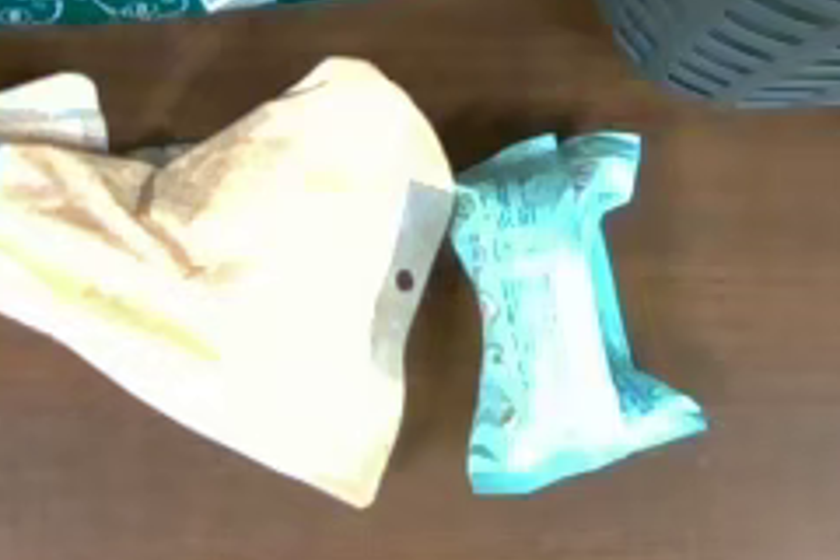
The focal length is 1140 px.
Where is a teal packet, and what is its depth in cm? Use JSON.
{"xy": [575, 411], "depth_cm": 37.7}
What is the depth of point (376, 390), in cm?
38.8
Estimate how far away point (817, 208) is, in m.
0.441
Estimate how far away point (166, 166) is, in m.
0.402
